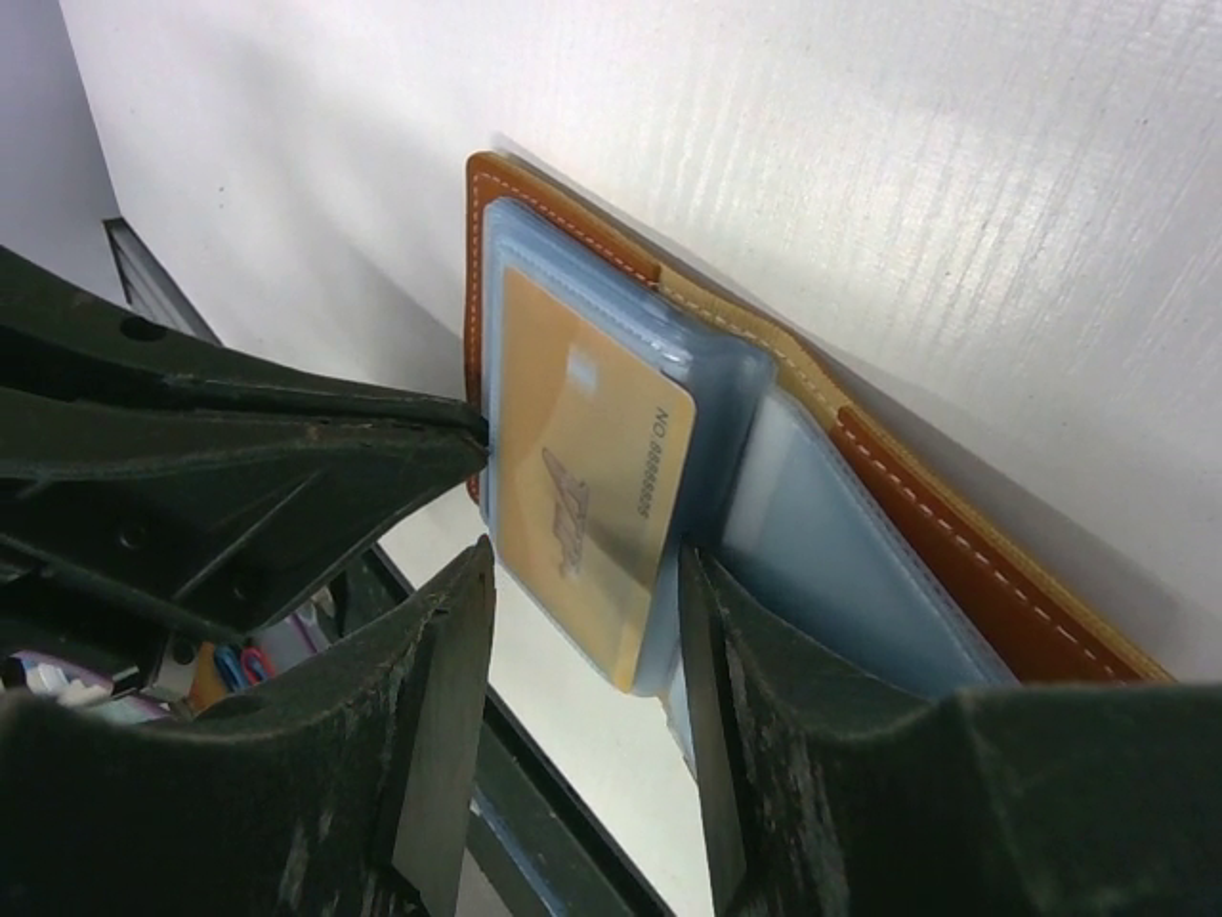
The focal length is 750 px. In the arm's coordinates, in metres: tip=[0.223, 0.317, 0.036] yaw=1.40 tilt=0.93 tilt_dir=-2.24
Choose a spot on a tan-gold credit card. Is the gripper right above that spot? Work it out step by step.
Tan-gold credit card: at (596, 428)
Going straight down, the gripper lands at: (611, 549)
Gap right in the image ≈ -0.002 m
Gap up in the image ≈ 0.026 m
Image right, in the arm's axes = (cos(yaw), sin(yaw)) = (cos(1.40), sin(1.40)) = (0.170, 0.985)
Image up, in the arm's axes = (-sin(yaw), cos(yaw)) = (-0.985, 0.170)
Move = gap right × image right + gap up × image up = -0.002 × (0.170, 0.985) + 0.026 × (-0.985, 0.170) = (-0.026, 0.002) m
New position = tip + move = (0.223, 0.317) + (-0.026, 0.002) = (0.197, 0.319) m
Length of the move = √((-0.026)² + 0.002²) = 0.026 m
Lined up (within 0.02 m)? 0.026 ≥ 0.02, so no
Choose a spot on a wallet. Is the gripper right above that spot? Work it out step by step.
Wallet: at (1024, 629)
Going straight down, the gripper lands at: (611, 549)
Gap right in the image ≈ 0.075 m
Gap up in the image ≈ 0.021 m (measured parallel to the ground, though from here the point appears below the landing spot)
Image right, in the arm's axes = (cos(yaw), sin(yaw)) = (cos(1.40), sin(1.40)) = (0.170, 0.985)
Image up, in the arm's axes = (-sin(yaw), cos(yaw)) = (-0.985, 0.170)
Move = gap right × image right + gap up × image up = 0.075 × (0.170, 0.985) + 0.021 × (-0.985, 0.170) = (-0.008, 0.077) m
New position = tip + move = (0.223, 0.317) + (-0.008, 0.077) = (0.215, 0.394) m
Length of the move = √((-0.008)² + 0.077²) = 0.077 m
Lined up (within 0.02 m)? 0.077 ≥ 0.02, so no
